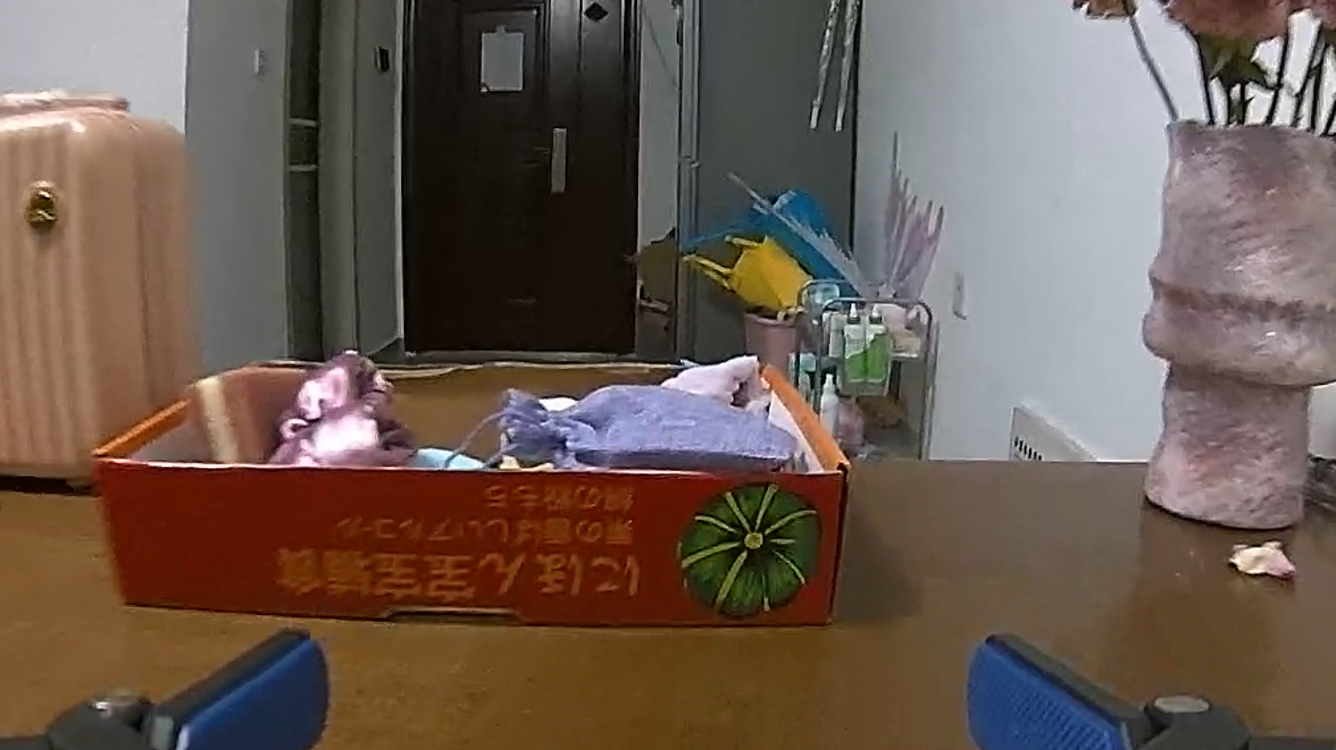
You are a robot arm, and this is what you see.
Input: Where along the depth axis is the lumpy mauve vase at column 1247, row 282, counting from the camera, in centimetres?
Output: That's 48.7 centimetres.
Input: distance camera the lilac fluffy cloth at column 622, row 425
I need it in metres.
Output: It's 0.426 metres away.
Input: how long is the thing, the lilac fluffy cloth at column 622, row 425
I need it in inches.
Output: I'd put the lilac fluffy cloth at column 622, row 425 at 4.7 inches.
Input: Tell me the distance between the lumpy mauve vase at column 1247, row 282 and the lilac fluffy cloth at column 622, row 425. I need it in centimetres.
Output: It's about 36.7 centimetres.
